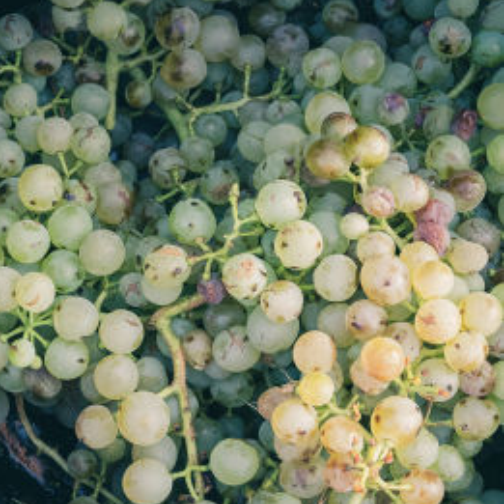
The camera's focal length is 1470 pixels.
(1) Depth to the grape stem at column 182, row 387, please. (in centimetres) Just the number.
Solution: 41.3
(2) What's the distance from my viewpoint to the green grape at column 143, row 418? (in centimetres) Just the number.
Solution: 40.1
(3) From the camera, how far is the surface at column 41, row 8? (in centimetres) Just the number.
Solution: 48.3
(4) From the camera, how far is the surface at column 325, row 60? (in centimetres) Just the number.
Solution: 43.7
